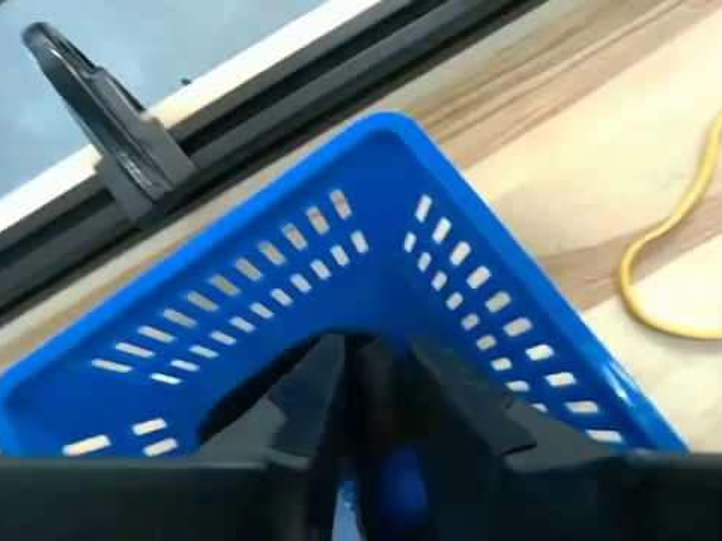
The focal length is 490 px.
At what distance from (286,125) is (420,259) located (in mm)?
61

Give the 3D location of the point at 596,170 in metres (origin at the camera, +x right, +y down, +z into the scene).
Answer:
(0.073, -0.031, 0.156)

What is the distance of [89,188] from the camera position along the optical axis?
0.491 feet

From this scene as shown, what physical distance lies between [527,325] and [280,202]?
6.6cm

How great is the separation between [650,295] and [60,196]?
0.599 ft

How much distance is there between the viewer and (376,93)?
167 mm

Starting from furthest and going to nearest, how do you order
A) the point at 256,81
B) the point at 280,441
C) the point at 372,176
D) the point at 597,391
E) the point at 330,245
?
the point at 256,81 → the point at 330,245 → the point at 372,176 → the point at 597,391 → the point at 280,441

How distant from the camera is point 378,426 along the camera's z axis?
0.348 ft

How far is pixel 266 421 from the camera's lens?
0.065 metres

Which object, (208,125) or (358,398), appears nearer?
(358,398)

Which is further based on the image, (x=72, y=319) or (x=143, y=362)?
(x=72, y=319)

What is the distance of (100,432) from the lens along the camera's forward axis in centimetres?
12.0

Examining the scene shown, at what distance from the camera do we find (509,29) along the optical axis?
6.63 inches

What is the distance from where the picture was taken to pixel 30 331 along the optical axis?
0.163m

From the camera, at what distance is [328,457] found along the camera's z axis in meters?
0.066

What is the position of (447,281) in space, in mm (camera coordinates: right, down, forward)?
(23, 3, 130)

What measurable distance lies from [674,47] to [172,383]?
0.191 m

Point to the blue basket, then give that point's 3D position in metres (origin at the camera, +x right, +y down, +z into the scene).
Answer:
(301, 257), at (-0.016, -0.003, 0.131)
